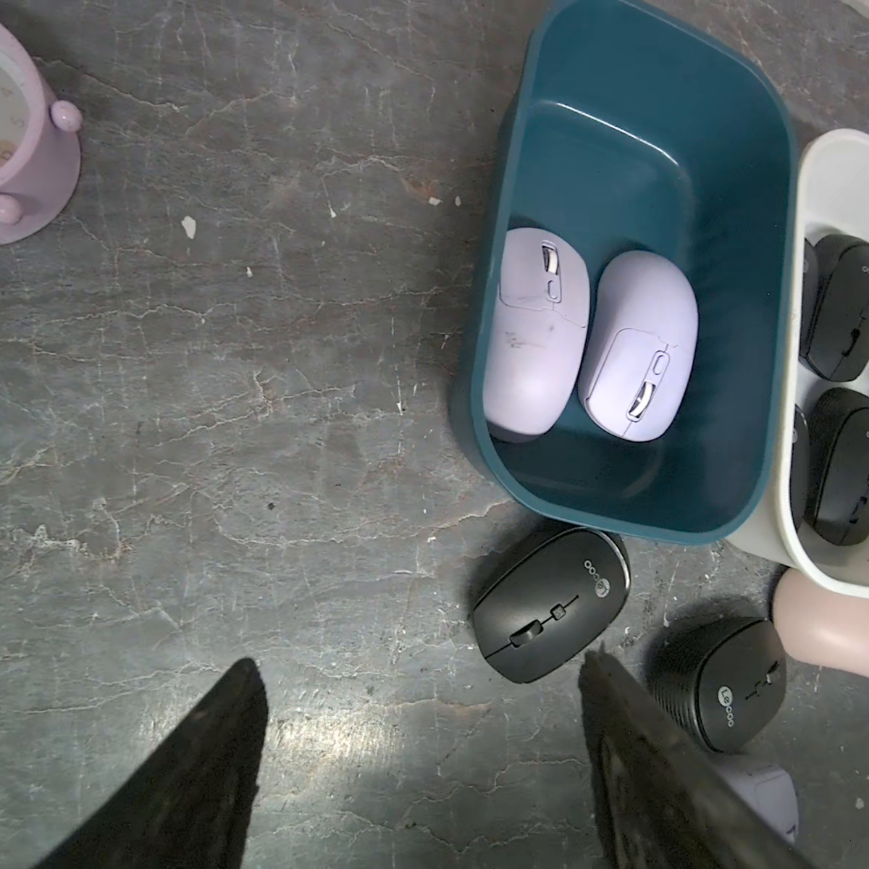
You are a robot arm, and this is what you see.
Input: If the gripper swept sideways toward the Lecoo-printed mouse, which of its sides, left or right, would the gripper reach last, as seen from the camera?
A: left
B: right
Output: B
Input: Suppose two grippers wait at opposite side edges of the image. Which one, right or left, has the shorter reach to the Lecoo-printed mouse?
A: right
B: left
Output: A
